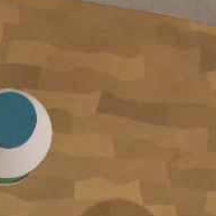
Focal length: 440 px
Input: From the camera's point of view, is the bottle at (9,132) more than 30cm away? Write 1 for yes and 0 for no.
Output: 0
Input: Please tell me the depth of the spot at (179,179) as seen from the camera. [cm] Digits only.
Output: 39
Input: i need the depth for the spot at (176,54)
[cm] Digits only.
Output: 42
